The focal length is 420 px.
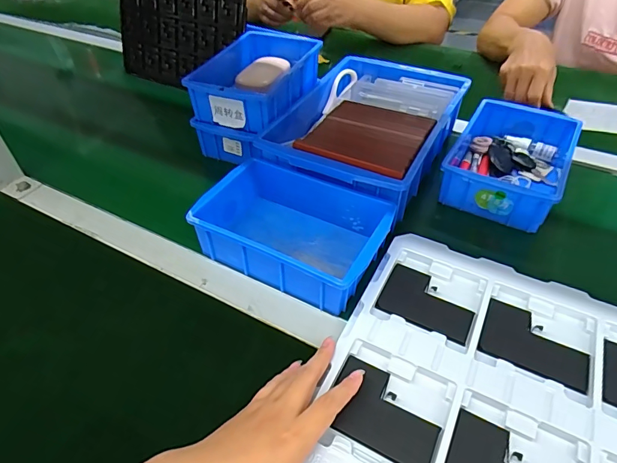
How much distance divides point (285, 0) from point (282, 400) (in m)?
0.851

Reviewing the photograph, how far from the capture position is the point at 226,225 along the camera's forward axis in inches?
20.38

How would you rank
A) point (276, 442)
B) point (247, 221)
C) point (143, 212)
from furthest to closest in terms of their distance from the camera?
point (143, 212) → point (247, 221) → point (276, 442)

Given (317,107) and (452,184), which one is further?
(317,107)

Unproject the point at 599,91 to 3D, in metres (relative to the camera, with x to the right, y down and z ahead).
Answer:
(0.540, -0.260, 0.792)

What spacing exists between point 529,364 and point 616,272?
0.603 feet

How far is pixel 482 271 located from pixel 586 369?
0.126 m

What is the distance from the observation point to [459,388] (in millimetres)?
360

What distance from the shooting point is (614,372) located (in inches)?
14.80

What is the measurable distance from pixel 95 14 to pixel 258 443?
169.8 centimetres

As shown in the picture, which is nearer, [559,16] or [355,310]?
[355,310]

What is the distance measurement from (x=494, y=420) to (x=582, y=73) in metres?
0.779

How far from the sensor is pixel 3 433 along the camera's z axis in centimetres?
36.4

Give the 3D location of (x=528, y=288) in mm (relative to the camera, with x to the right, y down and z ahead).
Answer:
(228, 59, 441)

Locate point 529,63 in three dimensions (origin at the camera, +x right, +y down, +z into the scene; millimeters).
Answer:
(357, -272, 687)

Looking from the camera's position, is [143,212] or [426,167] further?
[143,212]

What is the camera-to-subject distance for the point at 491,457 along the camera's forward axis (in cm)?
32.7

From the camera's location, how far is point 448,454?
0.326 meters

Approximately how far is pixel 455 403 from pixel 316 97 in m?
0.470

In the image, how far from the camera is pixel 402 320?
415 mm

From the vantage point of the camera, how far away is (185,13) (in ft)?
2.568

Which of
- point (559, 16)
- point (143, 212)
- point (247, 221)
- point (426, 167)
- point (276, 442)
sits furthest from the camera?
point (143, 212)

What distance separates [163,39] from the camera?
0.832 metres
